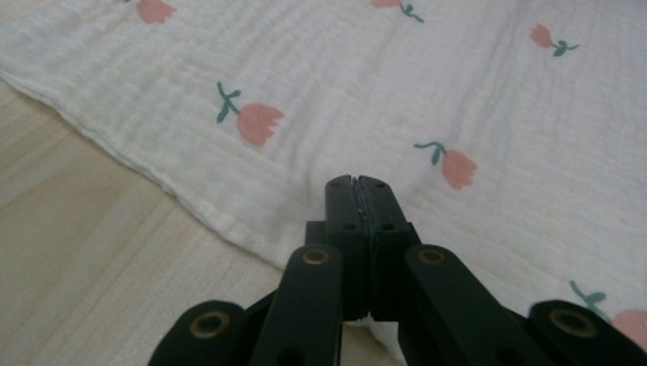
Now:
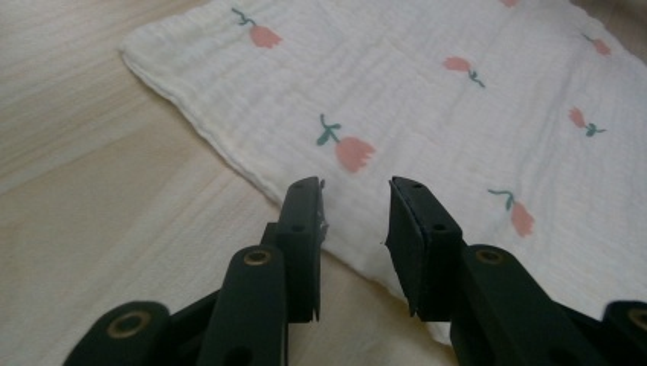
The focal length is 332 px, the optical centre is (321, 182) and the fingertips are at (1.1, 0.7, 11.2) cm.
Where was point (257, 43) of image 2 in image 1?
[146, 20]
